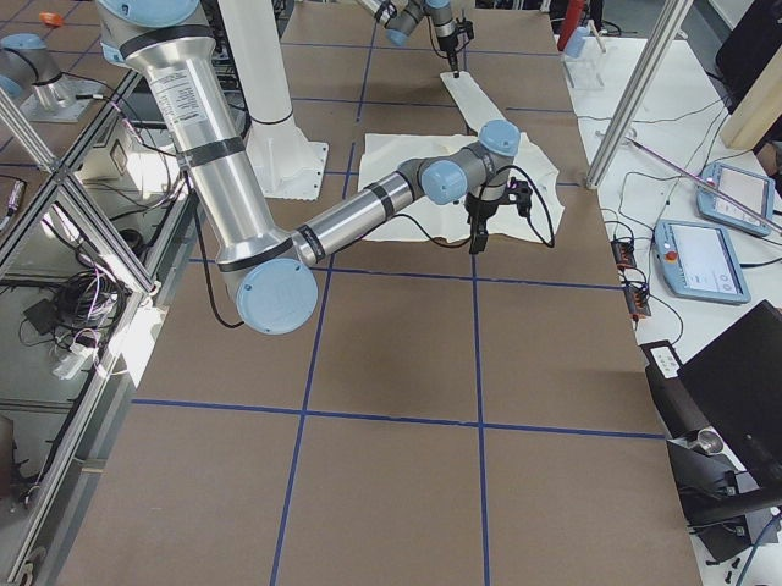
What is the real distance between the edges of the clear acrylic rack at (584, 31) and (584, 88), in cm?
23.8
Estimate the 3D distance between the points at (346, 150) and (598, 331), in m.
0.981
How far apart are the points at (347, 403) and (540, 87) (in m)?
1.466
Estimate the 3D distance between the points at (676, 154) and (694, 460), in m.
1.191
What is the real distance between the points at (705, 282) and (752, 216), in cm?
35.7
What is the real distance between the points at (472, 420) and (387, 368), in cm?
22.9
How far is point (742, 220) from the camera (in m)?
1.458
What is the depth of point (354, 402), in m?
1.033
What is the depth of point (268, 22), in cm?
107.0
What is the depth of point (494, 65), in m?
1.872
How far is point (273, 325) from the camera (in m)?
0.655
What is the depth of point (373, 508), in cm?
90.9
